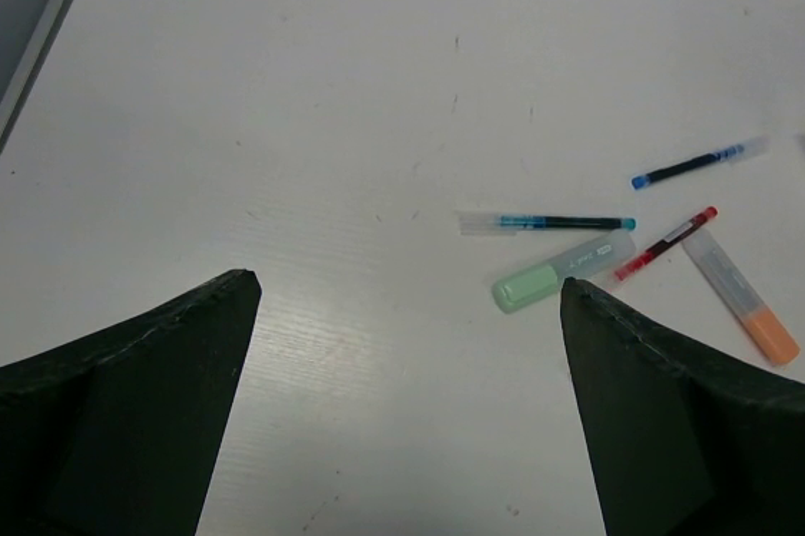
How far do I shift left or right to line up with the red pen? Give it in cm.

right by 15.2

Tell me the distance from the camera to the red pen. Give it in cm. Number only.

42.9

